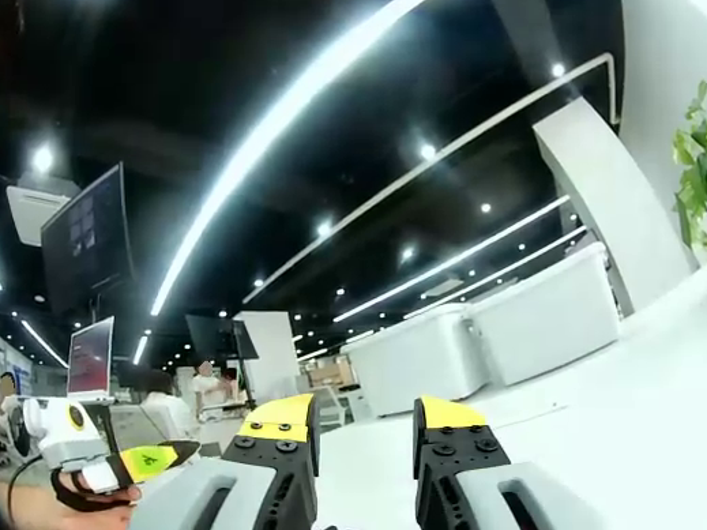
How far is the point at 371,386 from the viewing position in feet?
2.98

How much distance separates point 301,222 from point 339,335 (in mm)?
2510

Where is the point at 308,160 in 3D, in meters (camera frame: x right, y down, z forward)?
(-0.462, -1.056, 2.758)

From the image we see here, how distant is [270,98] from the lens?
2.07 m

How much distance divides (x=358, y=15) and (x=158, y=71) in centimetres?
163.9

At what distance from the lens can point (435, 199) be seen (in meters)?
3.60

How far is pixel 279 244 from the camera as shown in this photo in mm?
3840

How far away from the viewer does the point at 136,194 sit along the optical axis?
92.46 inches

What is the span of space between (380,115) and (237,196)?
173.3cm

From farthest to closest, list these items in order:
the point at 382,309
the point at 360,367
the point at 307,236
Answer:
the point at 382,309, the point at 307,236, the point at 360,367

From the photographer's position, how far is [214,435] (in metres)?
1.58

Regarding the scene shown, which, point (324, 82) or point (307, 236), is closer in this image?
point (324, 82)

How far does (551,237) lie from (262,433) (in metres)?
5.73

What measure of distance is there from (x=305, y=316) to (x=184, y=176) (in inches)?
145.47

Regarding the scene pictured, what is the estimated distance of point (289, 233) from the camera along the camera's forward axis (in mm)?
3689

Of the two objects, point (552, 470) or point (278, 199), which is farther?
point (278, 199)

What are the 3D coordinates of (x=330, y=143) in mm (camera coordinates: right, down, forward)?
(-235, -1177, 2628)

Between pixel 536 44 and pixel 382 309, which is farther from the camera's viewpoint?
pixel 382 309

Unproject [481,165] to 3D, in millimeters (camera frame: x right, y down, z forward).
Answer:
(1553, -1216, 3126)

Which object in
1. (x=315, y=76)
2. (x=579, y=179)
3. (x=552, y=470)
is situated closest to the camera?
(x=552, y=470)

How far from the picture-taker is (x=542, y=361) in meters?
0.57

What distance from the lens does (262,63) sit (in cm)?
177.5

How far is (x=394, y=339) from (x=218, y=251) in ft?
11.14
